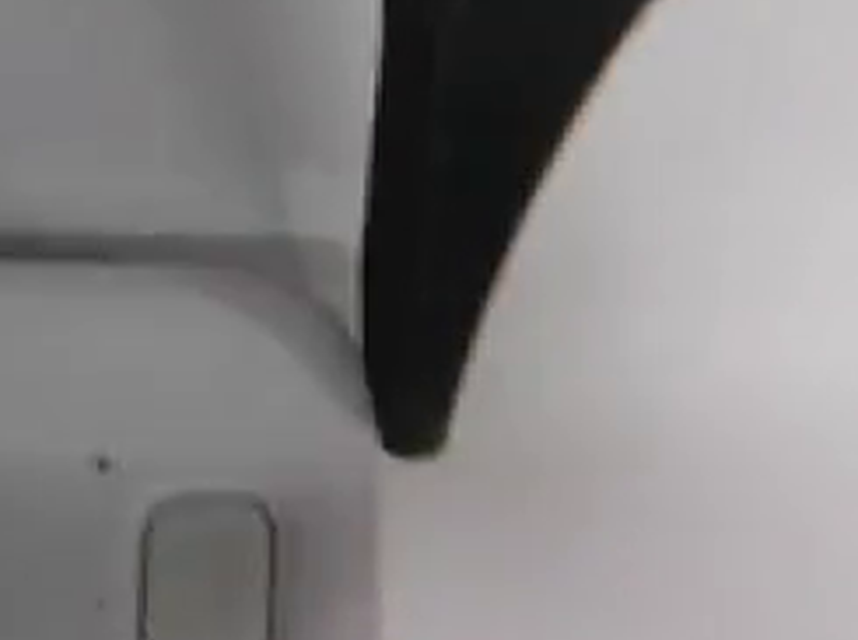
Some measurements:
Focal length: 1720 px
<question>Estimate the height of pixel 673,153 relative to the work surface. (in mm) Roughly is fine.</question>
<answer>Approximately 0 millimetres.</answer>
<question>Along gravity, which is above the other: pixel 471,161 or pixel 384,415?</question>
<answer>Pixel 471,161.</answer>
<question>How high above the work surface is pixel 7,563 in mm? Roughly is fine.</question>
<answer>Approximately 28 millimetres.</answer>
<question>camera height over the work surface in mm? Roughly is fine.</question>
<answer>Approximately 188 millimetres.</answer>
